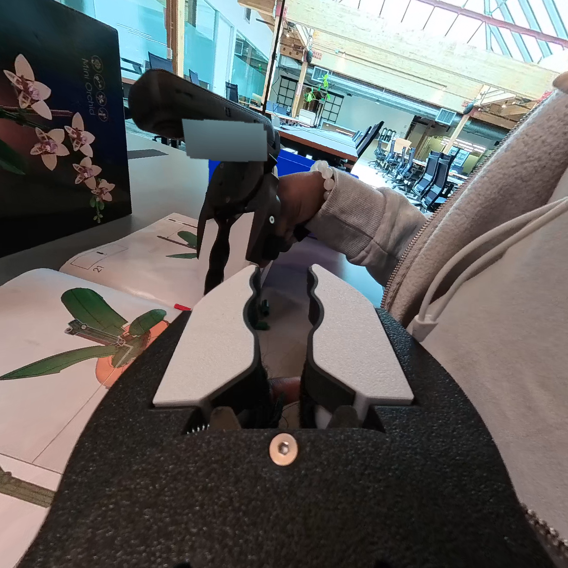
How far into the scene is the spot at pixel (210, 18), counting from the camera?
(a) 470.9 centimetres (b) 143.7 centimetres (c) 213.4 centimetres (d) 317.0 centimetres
(a) 470.9 centimetres
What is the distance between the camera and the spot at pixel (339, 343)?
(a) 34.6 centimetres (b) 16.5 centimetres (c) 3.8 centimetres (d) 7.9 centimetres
(d) 7.9 centimetres
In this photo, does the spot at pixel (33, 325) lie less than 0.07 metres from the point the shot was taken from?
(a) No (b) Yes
(a) No
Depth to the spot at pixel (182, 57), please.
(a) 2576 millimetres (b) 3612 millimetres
(b) 3612 millimetres
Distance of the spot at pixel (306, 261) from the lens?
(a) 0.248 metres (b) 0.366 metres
(b) 0.366 metres
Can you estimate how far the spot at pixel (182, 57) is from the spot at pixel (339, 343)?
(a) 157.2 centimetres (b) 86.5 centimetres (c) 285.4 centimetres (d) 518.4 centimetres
(d) 518.4 centimetres
